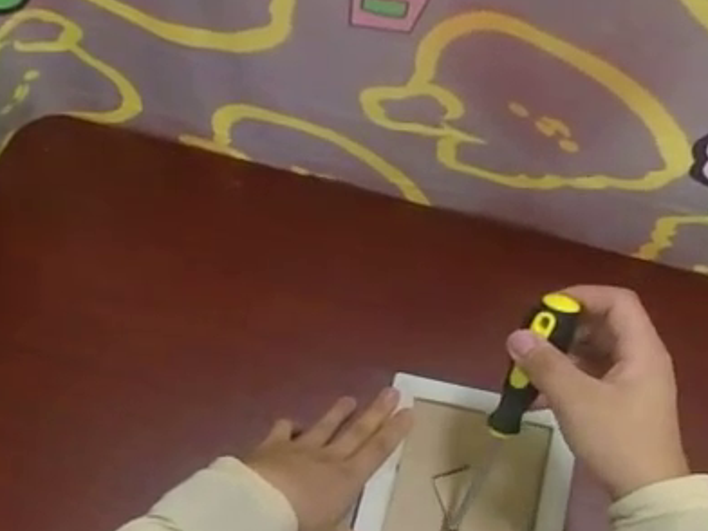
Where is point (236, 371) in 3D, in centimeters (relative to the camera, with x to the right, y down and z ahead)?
(-9.4, 9.3, 67.1)

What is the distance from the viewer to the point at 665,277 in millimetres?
741

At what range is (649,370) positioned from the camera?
1.478 feet

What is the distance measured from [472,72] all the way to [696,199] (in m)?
0.192

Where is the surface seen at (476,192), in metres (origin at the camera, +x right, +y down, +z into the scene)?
(0.100, -0.063, 0.735)

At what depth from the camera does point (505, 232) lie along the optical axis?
2.558ft

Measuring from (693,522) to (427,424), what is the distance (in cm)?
24.5

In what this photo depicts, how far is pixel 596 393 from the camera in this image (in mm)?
447

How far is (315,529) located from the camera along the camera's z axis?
517 mm

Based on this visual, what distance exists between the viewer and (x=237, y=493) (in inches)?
18.86

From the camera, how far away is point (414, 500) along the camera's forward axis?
1.942 ft

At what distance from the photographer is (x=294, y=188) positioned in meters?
0.796

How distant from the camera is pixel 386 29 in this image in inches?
23.49

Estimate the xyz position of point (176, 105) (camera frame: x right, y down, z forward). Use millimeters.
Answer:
(-151, -146, 753)
